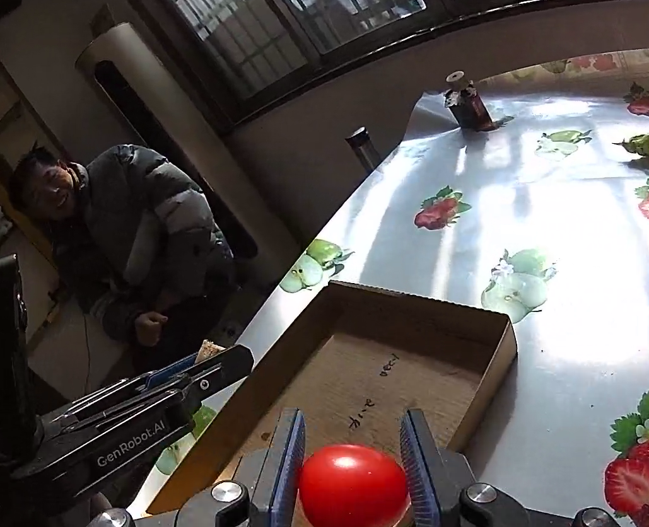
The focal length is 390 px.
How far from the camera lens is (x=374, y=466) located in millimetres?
92

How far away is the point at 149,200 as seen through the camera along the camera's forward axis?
981mm

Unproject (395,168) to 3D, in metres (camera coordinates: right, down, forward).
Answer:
(0.108, -0.151, 0.590)

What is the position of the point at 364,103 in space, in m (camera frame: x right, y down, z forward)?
(0.152, -0.650, 1.459)

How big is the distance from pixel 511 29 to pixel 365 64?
0.57 m

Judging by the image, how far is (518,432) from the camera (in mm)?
206

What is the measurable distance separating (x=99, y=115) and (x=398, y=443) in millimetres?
2008

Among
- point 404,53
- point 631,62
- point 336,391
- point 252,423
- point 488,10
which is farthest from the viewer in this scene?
point 404,53

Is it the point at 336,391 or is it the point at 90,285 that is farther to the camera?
the point at 90,285

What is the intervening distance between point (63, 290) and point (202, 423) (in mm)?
1823

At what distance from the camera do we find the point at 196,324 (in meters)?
1.09

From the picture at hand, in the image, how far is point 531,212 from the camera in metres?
0.36

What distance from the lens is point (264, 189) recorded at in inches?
87.54

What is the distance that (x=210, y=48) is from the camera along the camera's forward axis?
1.82 meters

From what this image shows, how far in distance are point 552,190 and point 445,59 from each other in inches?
39.86

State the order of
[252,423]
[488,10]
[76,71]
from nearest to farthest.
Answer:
1. [252,423]
2. [488,10]
3. [76,71]

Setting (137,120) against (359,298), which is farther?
(137,120)

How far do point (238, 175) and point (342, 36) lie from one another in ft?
2.90

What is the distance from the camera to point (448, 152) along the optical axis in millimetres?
562

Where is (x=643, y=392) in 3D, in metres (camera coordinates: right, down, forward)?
(0.197, 0.072, 0.169)

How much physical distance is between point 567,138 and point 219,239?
1.02m

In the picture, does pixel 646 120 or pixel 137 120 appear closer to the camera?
pixel 646 120

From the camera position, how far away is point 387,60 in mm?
1270
